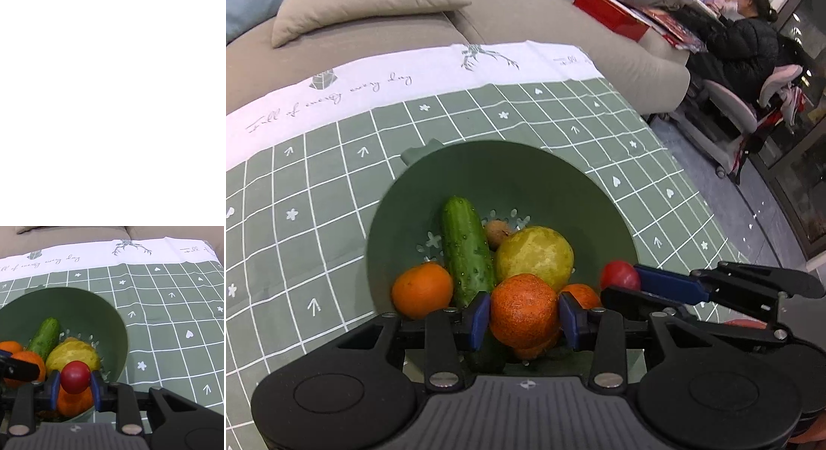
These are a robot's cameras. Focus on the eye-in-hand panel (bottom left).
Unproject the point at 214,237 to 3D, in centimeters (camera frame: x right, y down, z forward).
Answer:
(40.7, -36.3, 57.6)

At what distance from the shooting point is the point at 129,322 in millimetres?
323

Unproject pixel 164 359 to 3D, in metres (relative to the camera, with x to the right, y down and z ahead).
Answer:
(0.080, 0.033, 0.283)

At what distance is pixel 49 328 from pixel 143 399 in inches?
8.12

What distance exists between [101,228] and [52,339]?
51.6cm

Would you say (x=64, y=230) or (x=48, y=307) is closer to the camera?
(x=48, y=307)

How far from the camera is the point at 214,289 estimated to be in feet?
1.25

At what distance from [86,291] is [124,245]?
0.33 meters

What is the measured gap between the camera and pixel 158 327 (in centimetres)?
32.0

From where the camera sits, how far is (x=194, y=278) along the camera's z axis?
406 millimetres

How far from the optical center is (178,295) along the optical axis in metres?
0.37

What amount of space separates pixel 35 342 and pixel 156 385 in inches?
6.97

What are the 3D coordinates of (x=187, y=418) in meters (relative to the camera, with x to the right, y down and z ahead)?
(0.030, 0.031, 0.065)

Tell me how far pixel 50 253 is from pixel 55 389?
0.51 metres

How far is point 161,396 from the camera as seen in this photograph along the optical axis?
0.09 metres

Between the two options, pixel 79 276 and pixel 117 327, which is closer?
pixel 117 327

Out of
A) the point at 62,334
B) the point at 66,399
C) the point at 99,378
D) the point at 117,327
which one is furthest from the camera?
the point at 62,334

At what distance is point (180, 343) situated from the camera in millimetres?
300

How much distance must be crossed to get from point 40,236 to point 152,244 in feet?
1.28

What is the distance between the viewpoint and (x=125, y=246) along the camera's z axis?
1.651 ft

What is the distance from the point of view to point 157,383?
0.26m

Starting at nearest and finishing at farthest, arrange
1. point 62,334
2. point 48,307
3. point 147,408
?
point 147,408
point 48,307
point 62,334

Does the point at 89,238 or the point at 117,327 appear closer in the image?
the point at 117,327
